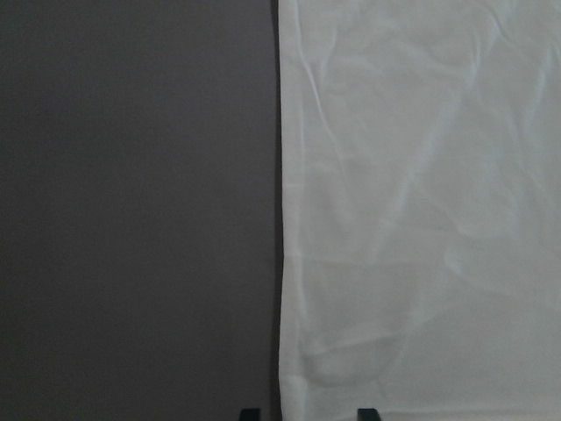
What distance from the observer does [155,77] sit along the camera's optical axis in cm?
17.9

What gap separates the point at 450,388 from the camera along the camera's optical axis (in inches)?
6.97

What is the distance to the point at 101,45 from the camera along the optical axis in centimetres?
17.8

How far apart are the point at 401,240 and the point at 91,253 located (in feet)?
0.43

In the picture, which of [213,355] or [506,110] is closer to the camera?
[213,355]

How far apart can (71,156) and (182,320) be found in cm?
8.2

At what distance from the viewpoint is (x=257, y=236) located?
0.575ft

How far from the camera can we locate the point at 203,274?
170mm

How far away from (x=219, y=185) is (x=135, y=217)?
1.46 inches

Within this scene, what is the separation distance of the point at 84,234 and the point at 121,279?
24mm

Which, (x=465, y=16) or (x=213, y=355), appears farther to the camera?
(x=465, y=16)

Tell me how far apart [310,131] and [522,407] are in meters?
0.16

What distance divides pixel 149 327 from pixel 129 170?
65 mm

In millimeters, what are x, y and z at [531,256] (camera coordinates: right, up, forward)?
(118, -21, 191)

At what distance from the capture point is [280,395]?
167 mm

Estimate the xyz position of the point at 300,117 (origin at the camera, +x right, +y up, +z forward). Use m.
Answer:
(0.009, 0.043, 0.186)

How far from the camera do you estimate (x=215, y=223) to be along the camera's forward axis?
17.4 centimetres

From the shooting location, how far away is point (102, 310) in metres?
0.16

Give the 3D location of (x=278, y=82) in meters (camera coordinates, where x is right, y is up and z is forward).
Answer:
(-0.001, 0.060, 0.187)

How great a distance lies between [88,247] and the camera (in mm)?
165
